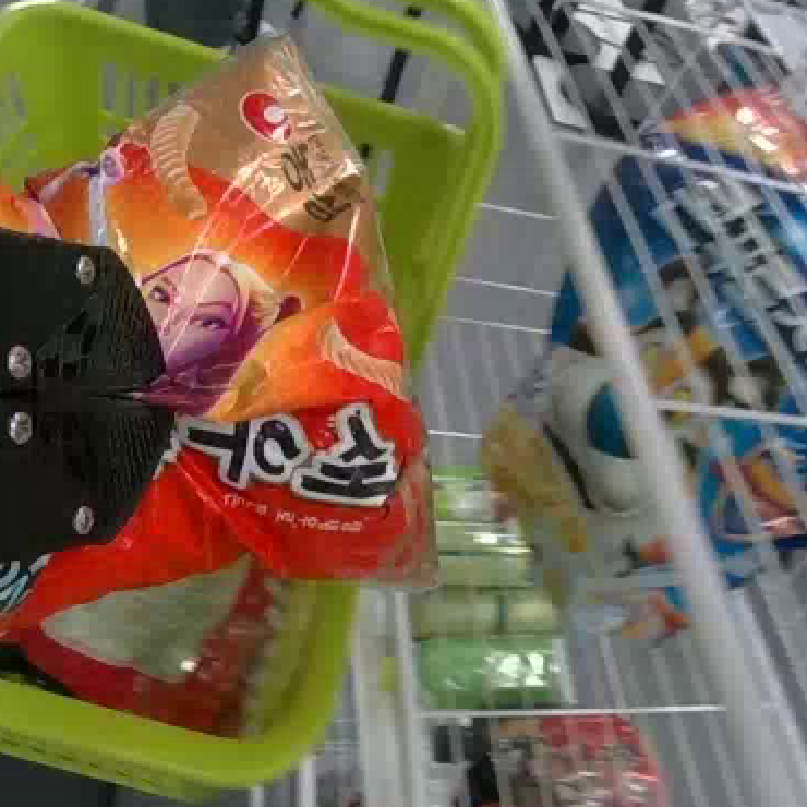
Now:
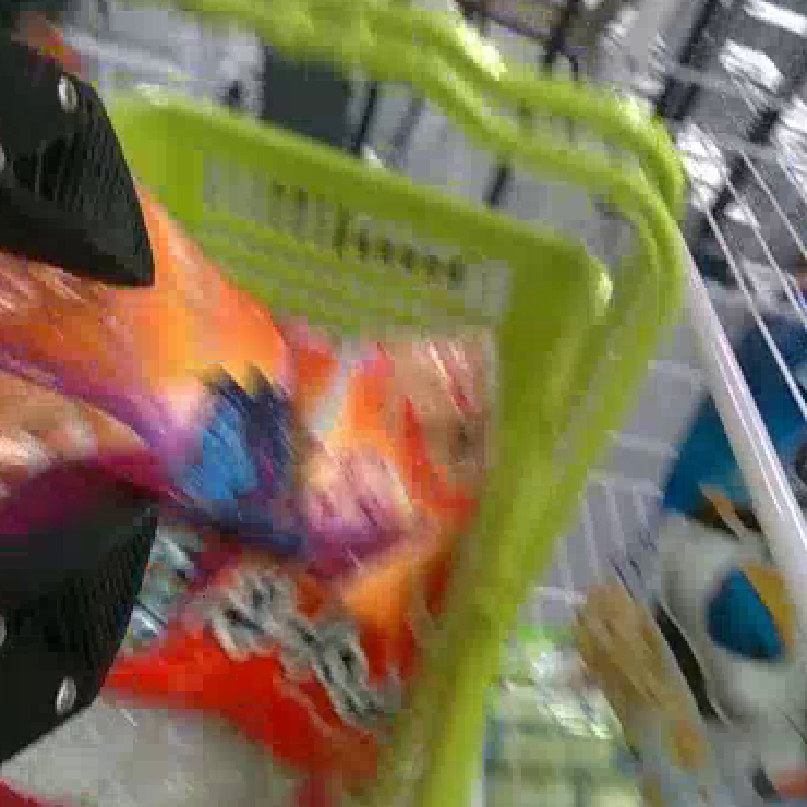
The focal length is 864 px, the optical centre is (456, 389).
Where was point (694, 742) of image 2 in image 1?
[582, 533]
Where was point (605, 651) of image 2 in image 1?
[505, 467]
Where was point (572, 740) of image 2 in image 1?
[491, 560]
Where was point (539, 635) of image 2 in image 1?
[455, 473]
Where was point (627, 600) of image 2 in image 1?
[521, 424]
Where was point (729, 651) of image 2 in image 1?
[602, 453]
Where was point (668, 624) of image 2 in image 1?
[555, 439]
